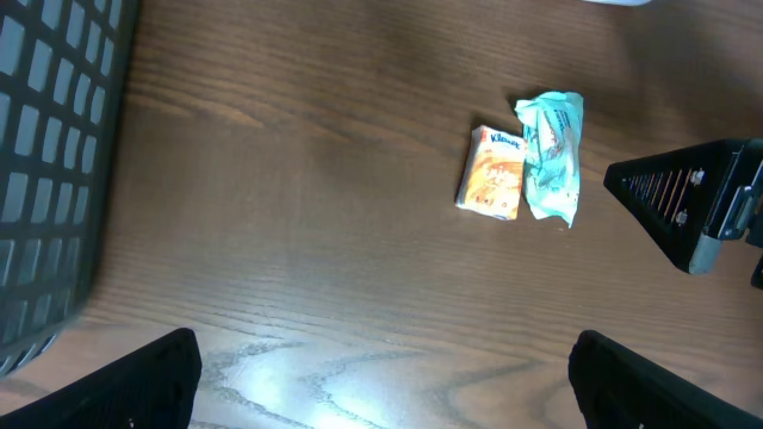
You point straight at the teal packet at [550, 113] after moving 14.4 cm right and 0.3 cm up.
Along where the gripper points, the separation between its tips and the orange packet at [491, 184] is 24.1 cm.
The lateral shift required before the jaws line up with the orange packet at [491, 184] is 9.2 cm right.
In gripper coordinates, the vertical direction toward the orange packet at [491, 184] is down.
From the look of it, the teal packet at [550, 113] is 33.7 cm from the camera.
